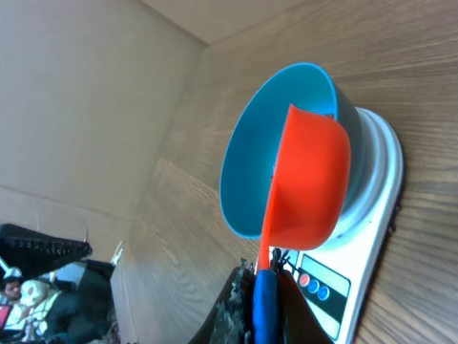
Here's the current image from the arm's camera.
How far ahead of your fingertips is the orange scoop, counting only the way the gripper faces (inches)? -> 1 in ahead.
Gripper needs to go left or right to reach the orange scoop? -> From what I can see, right.
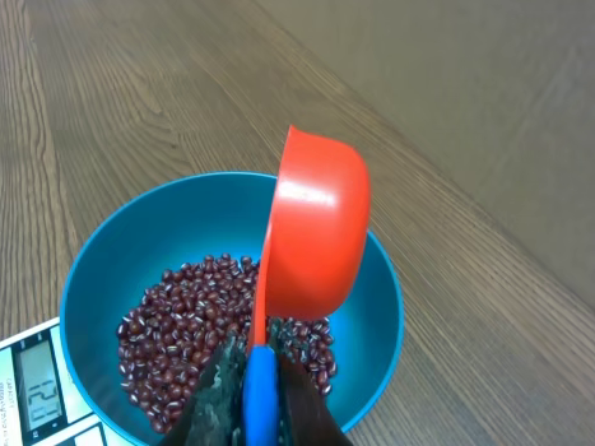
How far ahead of your fingertips is the bowl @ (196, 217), counting only the way the gripper faces (inches)? -> 7 in ahead.
Gripper needs to go left or right to reach the scale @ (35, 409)? -> From what I can see, left.
